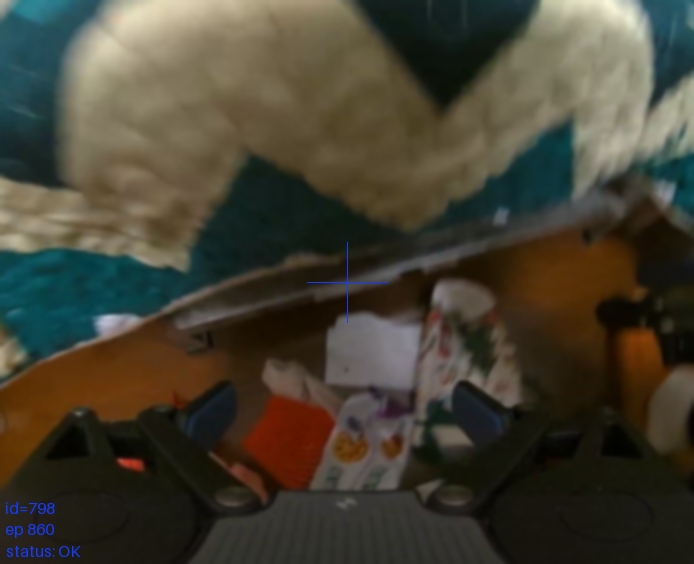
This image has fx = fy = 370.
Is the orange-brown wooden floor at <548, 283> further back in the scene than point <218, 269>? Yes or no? yes
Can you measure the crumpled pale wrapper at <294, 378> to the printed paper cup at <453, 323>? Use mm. 186 mm
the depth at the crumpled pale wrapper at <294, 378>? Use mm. 395 mm
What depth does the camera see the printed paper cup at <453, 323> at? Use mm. 403 mm
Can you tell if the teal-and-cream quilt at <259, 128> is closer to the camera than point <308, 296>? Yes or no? yes
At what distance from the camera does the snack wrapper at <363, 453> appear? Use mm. 354 mm
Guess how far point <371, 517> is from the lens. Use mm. 53 mm
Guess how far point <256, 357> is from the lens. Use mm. 426 mm
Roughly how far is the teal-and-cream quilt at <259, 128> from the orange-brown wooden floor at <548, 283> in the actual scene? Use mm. 463 mm
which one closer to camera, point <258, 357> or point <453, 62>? point <453, 62>
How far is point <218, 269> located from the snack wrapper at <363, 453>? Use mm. 252 mm
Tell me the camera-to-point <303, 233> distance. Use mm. 184 mm
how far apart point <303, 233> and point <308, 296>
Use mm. 190 mm
